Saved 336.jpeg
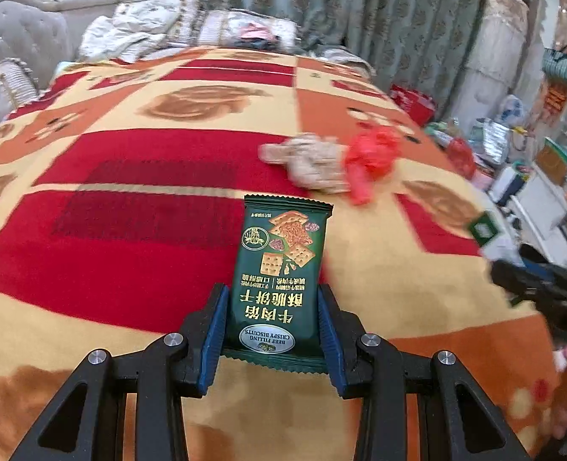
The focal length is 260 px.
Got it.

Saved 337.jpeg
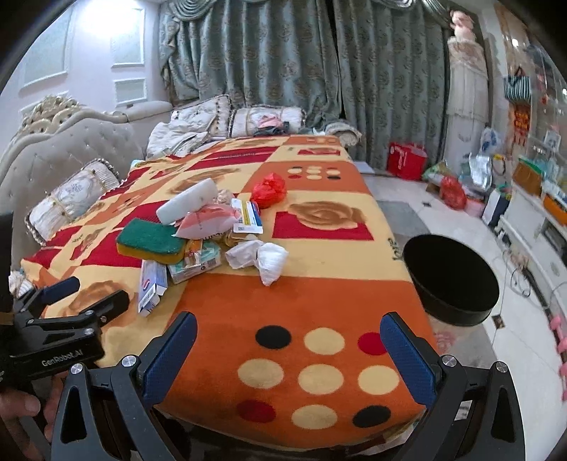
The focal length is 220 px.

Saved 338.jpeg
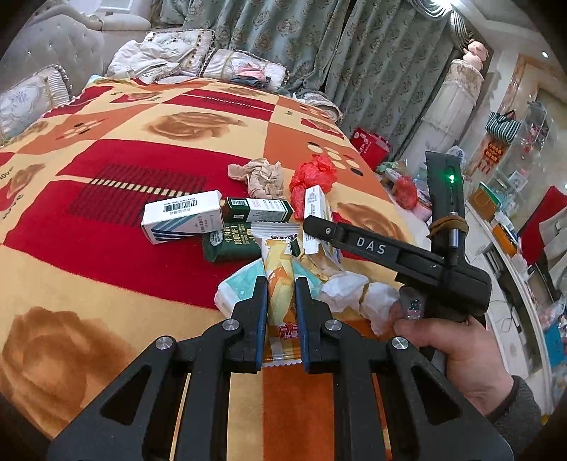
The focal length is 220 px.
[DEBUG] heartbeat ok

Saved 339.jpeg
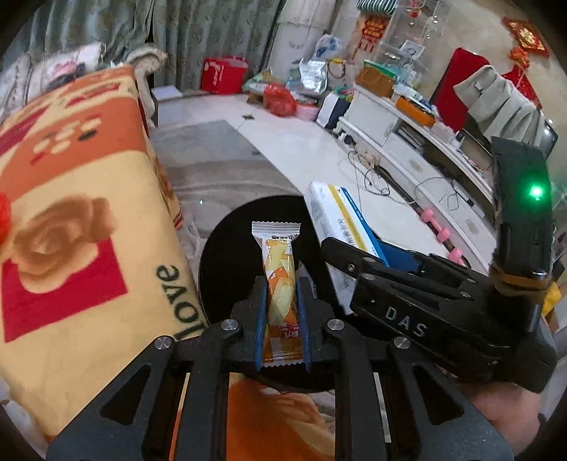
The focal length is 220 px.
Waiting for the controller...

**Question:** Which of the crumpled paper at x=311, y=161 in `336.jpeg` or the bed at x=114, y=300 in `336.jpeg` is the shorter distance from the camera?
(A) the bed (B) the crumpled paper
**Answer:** A

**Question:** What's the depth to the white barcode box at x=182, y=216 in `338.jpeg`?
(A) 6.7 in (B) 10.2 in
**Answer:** A

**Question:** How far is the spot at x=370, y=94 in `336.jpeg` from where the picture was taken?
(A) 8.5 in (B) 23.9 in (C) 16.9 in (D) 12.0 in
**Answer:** B

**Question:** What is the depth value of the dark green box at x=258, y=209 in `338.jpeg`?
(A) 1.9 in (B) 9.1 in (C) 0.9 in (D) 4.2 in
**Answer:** B

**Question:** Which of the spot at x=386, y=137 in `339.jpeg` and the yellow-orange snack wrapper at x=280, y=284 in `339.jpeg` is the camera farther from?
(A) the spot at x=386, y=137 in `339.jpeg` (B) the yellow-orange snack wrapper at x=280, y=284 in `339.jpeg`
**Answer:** A

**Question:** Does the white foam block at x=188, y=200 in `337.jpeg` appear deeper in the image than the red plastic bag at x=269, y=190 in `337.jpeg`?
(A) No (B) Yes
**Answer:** A

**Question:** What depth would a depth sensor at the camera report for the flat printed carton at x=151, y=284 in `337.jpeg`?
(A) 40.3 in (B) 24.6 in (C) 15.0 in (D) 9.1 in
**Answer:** D

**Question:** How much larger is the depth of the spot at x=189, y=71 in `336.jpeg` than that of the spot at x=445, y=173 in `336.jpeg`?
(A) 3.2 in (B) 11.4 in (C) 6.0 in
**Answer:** C

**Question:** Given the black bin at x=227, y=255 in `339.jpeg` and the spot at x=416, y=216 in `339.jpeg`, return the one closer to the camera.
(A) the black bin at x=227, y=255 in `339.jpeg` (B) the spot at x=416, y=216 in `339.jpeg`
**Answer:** A

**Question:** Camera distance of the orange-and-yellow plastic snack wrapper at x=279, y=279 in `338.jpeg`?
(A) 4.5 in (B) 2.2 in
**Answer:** A

